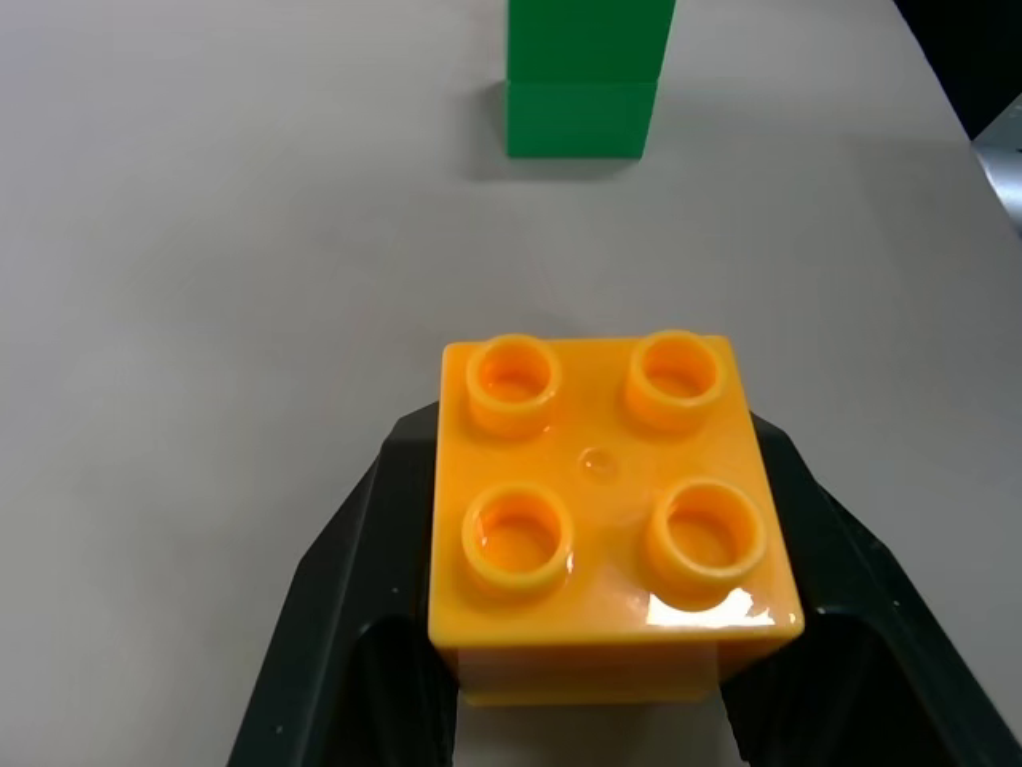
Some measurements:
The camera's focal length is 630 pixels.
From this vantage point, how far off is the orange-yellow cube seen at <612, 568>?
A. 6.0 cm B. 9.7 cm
A
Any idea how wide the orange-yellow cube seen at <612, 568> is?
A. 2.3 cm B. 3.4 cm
B
